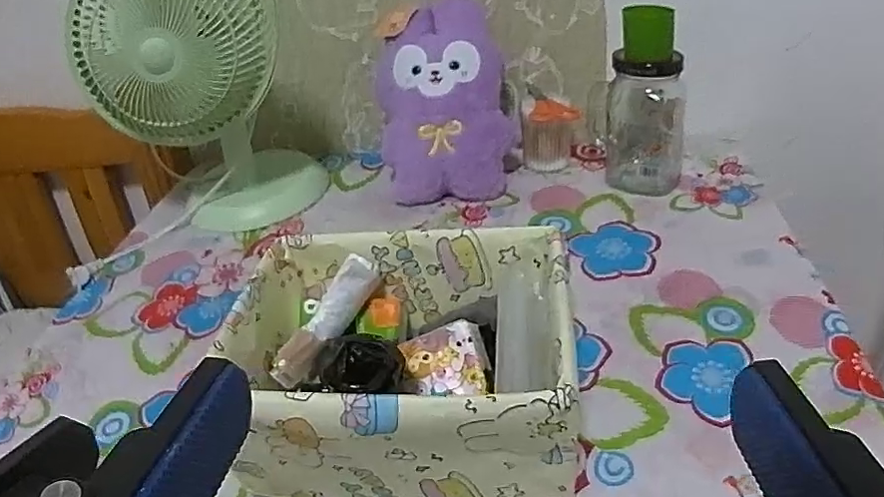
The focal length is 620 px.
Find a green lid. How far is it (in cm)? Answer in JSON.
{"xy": [646, 25], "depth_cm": 54.9}
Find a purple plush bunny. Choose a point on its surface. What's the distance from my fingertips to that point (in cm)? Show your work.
Where the fingertips would meet: at (494, 363), depth ≈ 12.9 cm
Purple plush bunny: at (446, 134), depth ≈ 60.8 cm
Forward = object depth - fingertip depth = 60.8 - 12.9 = 47.9 cm
Right of the fingertips ≈ -4.3 cm
Down from the fingertips ≈ -9.5 cm
Distance = √(forward² + right² + down²) = √(47.9² + (-4.3)² + (-9.5)²) = 49.0 cm
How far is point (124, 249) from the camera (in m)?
0.59
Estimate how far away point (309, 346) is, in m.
0.36
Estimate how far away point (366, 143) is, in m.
0.76
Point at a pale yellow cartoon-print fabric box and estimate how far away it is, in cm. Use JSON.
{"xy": [369, 449], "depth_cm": 28.0}
